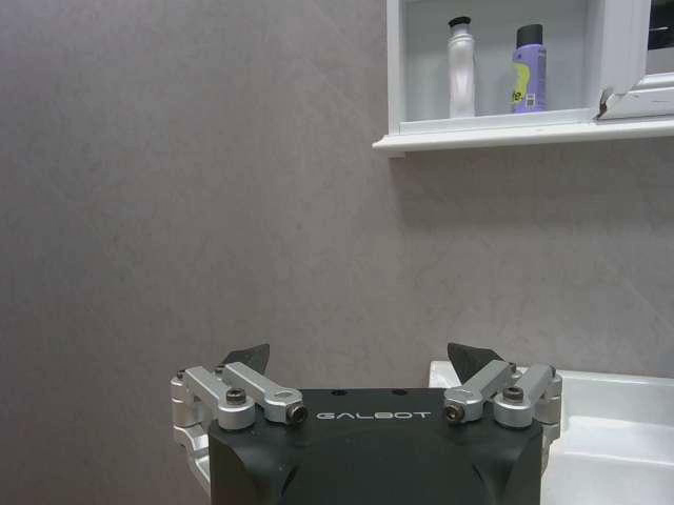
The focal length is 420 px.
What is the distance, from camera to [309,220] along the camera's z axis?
0.786 metres

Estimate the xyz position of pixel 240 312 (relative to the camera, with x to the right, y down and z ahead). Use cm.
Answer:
(-20.2, 11.4, 86.3)

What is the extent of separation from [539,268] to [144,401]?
905 mm

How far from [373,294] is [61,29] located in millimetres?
877

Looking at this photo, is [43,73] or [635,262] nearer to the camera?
[635,262]

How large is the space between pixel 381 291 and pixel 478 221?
21.1 centimetres

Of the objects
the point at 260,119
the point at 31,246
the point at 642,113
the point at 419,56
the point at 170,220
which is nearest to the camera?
the point at 642,113

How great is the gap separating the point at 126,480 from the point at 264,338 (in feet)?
1.914

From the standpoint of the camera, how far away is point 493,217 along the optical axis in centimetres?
68.7

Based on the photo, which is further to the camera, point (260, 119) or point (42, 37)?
point (42, 37)

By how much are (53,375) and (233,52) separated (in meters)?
0.914

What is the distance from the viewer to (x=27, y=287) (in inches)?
40.66

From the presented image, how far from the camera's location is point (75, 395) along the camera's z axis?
1043mm

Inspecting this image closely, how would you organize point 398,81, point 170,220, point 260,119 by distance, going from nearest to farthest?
point 398,81 → point 260,119 → point 170,220

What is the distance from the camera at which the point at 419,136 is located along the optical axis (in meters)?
0.592

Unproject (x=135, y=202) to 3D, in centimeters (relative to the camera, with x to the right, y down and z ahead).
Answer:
(-44.2, -12.2, 89.9)

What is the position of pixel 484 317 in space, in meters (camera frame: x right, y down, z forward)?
(0.255, 0.102, 0.716)

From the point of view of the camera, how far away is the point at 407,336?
76.5 cm

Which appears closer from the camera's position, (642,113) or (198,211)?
(642,113)

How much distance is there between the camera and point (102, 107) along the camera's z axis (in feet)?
2.913

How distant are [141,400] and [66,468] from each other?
359 millimetres

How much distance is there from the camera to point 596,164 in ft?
2.069

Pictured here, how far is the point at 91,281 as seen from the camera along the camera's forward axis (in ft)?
3.184
